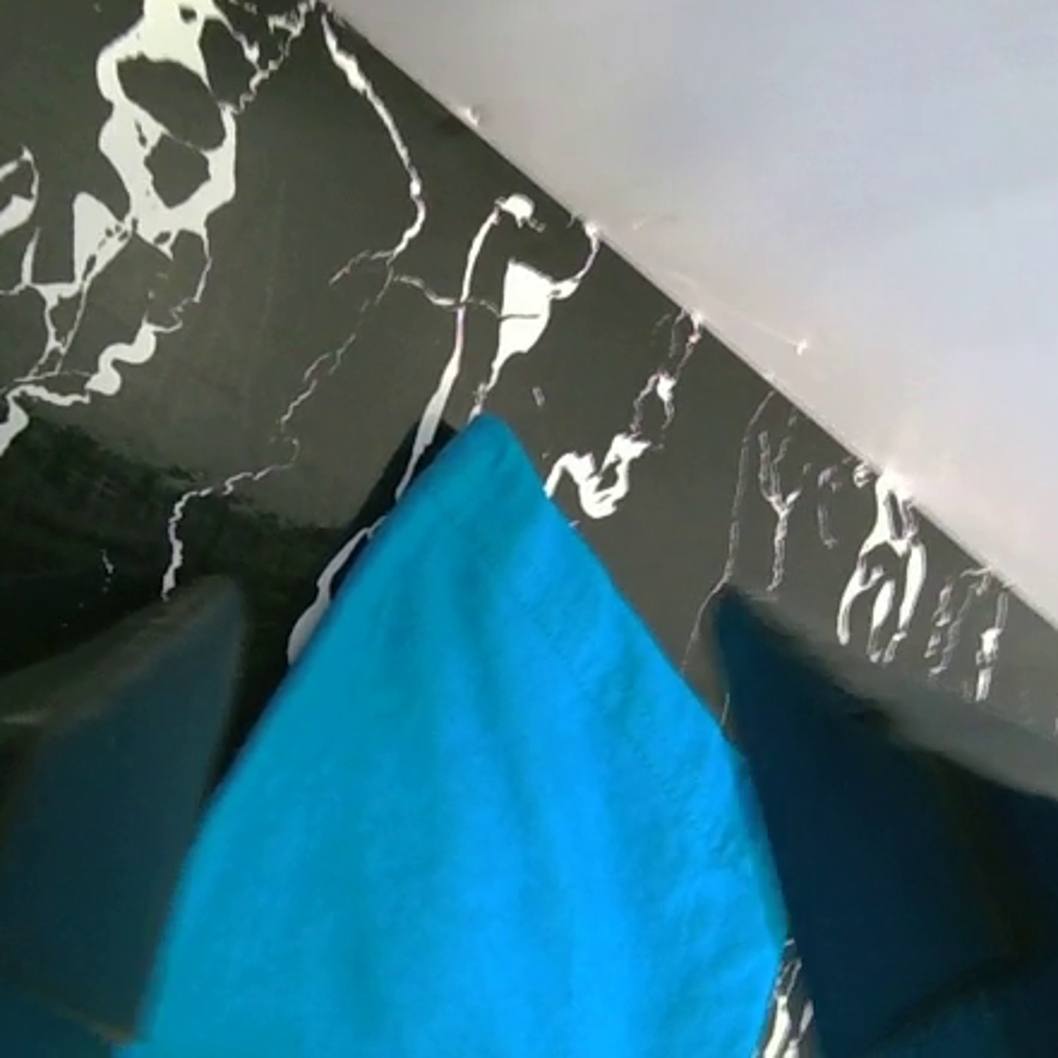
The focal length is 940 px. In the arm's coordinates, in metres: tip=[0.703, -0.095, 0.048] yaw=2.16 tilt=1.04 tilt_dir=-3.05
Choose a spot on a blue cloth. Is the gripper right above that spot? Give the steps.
Blue cloth: pixel (483, 836)
Going straight down, the gripper lands at: (378, 595)
Error right in the picture ~ 0.026 m
Error up in the picture ~ -0.050 m
Picture right, in the arm's axes = (cos(yaw), sin(yaw)) = (cos(2.16), sin(2.16)) = (-0.556, 0.831)
Picture up, in the arm's axes = (-sin(yaw), cos(yaw)) = (-0.831, -0.556)
Move = error right * picture right + error up * picture up = 0.026 * (-0.556, 0.831) + (-0.050) * (-0.831, -0.556) = (0.027, 0.049) m
New position = tip + move = (0.703, -0.095) + (0.027, 0.049) = (0.730, -0.046) m
Length of the move = sqrt(0.027**2 + 0.049**2) = 0.056 m
Lined up (within 0.02 m)? 0.056 >= 0.02, so no
